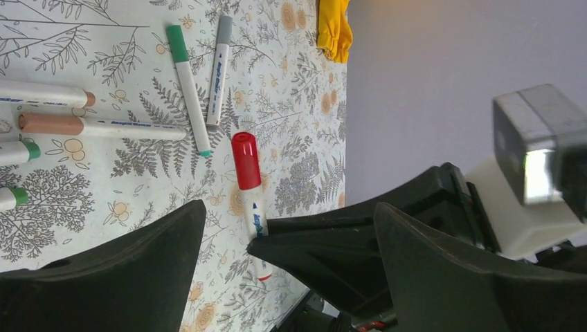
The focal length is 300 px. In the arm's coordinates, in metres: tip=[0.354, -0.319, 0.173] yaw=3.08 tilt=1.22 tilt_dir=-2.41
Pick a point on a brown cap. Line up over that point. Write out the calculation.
Brown cap: pixel (39, 124)
Going straight down, the gripper lands at: (242, 199)
Gap right in the picture ≈ -0.040 m
Gap up in the picture ≈ 0.041 m
Picture right, in the arm's axes = (cos(yaw), sin(yaw)) = (cos(3.08), sin(3.08)) = (-0.998, 0.062)
Picture up, in the arm's axes = (-sin(yaw), cos(yaw)) = (-0.062, -0.998)
Move = gap right × picture right + gap up × picture up = -0.040 × (-0.998, 0.062) + 0.041 × (-0.062, -0.998) = (0.037, -0.043) m
Target = tip + move = (0.354, -0.319) + (0.037, -0.043) = (0.391, -0.362) m
Length of the move = √(0.037² + (-0.043)²) = 0.057 m
Lined up before moving (within 0.02 m)? 0.057 ≥ 0.02, so no
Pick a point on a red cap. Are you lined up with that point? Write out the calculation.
Red cap: pixel (245, 155)
Going straight down, the gripper lands at: (242, 199)
Gap right in the picture ≈ -0.007 m
Gap up in the picture ≈ 0.025 m
Picture right, in the arm's axes = (cos(yaw), sin(yaw)) = (cos(3.08), sin(3.08)) = (-0.998, 0.062)
Picture up, in the arm's axes = (-sin(yaw), cos(yaw)) = (-0.062, -0.998)
Move = gap right × picture right + gap up × picture up = -0.007 × (-0.998, 0.062) + 0.025 × (-0.062, -0.998) = (0.005, -0.025) m
Target = tip + move = (0.354, -0.319) + (0.005, -0.025) = (0.359, -0.344) m
Length of the move = √(0.005² + (-0.025)²) = 0.025 m
Lined up (within 0.02 m)? 0.025 ≥ 0.02, so no
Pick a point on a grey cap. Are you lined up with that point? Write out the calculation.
Grey cap: pixel (225, 23)
Going straight down, the gripper lands at: (242, 199)
Gap right in the picture ≈ 0.132 m (measured parallel to the ground, though from here the point appears left of the landing spot)
Gap up in the picture ≈ 0.147 m
Picture right, in the arm's axes = (cos(yaw), sin(yaw)) = (cos(3.08), sin(3.08)) = (-0.998, 0.062)
Picture up, in the arm's axes = (-sin(yaw), cos(yaw)) = (-0.062, -0.998)
Move = gap right × picture right + gap up × picture up = 0.132 × (-0.998, 0.062) + 0.147 × (-0.062, -0.998) = (-0.141, -0.139) m
Target = tip + move = (0.354, -0.319) + (-0.141, -0.139) = (0.213, -0.458) m
Length of the move = √((-0.141)² + (-0.139)²) = 0.198 m
Lined up (within 0.02 m)? 0.198 ≥ 0.02, so no
